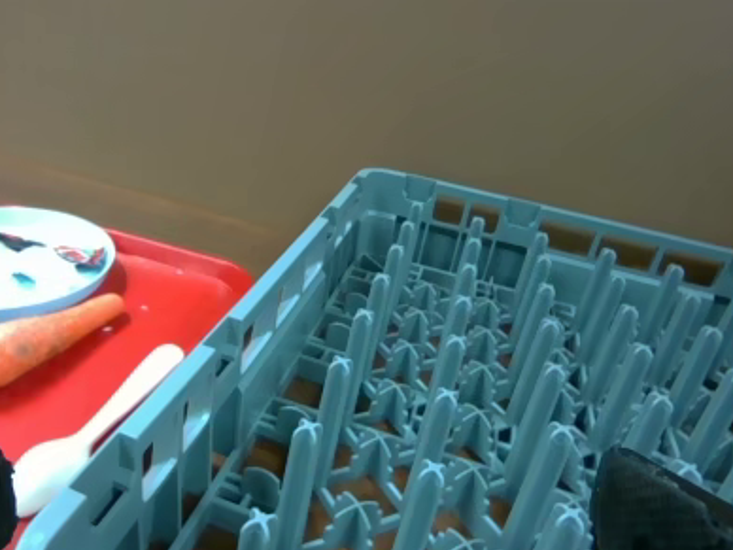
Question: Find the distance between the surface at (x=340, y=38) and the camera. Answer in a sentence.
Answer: From the lens, the surface at (x=340, y=38) is about 56.9 cm away.

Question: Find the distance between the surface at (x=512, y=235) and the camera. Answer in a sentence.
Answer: From the lens, the surface at (x=512, y=235) is about 57.7 cm away.

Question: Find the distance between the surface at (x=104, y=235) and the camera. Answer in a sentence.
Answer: From the lens, the surface at (x=104, y=235) is about 51.8 cm away.

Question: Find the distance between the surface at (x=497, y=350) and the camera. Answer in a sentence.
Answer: From the lens, the surface at (x=497, y=350) is about 48.8 cm away.

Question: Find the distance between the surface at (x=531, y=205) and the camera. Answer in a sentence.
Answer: From the lens, the surface at (x=531, y=205) is about 56.5 cm away.

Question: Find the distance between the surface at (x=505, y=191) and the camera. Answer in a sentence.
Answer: From the lens, the surface at (x=505, y=191) is about 59.3 cm away.

